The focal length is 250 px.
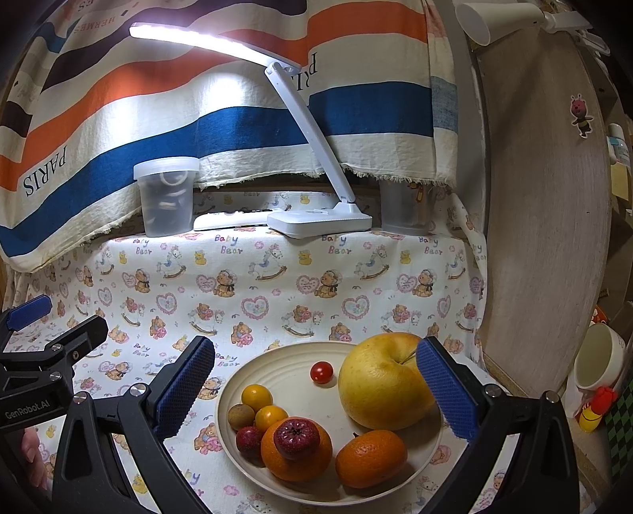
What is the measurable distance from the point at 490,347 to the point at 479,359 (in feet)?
0.081

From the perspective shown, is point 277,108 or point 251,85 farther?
point 277,108

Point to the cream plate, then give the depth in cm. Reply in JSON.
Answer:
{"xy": [237, 391], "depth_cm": 19.6}

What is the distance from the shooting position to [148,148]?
294mm

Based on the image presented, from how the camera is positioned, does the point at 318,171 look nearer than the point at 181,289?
No

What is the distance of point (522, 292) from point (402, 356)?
198 millimetres

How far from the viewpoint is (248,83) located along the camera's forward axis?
0.274 metres

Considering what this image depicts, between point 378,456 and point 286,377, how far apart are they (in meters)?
0.150

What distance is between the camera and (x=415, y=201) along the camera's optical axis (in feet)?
0.986

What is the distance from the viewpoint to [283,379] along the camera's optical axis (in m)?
0.236

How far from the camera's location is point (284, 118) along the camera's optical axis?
0.346 meters

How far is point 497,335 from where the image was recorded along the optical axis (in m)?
0.260

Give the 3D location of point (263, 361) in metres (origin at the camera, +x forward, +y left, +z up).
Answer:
(0.241, 0.057, -0.112)

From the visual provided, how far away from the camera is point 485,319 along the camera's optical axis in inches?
11.38

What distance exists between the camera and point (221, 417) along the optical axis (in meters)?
0.156

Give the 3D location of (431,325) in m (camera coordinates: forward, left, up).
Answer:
(0.294, -0.156, -0.091)

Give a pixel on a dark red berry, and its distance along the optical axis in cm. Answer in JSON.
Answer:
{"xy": [296, 438], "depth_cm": 10.9}

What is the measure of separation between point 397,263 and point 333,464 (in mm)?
247

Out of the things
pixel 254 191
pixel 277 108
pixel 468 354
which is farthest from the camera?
pixel 254 191
